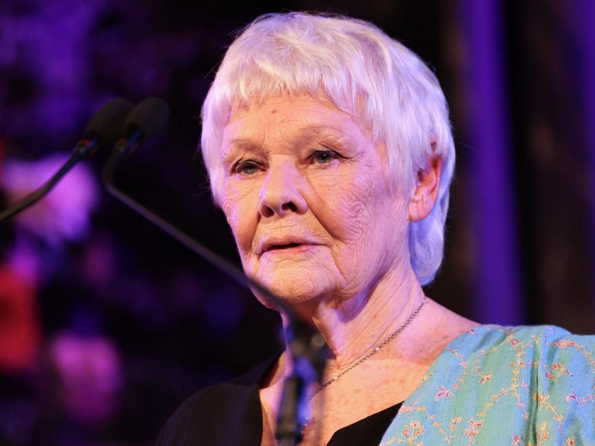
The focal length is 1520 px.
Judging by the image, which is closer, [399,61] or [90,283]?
[399,61]

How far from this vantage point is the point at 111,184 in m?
2.92

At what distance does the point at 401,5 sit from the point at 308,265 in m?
2.57

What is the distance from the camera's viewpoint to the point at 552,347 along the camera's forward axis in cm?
264

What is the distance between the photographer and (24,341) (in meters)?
5.20

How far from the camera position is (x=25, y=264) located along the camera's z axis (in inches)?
210

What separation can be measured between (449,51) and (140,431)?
167 cm

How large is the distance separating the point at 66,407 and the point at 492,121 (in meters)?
1.75

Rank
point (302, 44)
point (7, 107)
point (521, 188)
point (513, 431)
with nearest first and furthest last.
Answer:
point (513, 431)
point (302, 44)
point (521, 188)
point (7, 107)

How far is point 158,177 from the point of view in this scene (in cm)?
556

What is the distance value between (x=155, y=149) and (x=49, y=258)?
1.85 feet

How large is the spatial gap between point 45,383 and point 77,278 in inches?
16.7

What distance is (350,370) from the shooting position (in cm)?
303

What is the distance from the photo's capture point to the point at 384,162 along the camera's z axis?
304 cm

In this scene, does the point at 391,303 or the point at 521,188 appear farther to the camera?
the point at 521,188

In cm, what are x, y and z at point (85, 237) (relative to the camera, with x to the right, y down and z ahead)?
(-76, 5, 550)

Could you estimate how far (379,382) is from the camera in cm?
293

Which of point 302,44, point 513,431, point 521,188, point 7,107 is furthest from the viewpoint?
point 7,107

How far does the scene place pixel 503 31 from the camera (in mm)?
4789

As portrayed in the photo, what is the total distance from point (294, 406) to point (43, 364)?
3.54m

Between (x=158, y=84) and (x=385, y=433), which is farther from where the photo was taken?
(x=158, y=84)

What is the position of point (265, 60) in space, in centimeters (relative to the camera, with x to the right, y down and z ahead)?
(-6, -33, 307)

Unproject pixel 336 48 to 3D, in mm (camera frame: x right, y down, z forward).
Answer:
(79, -352, 3069)
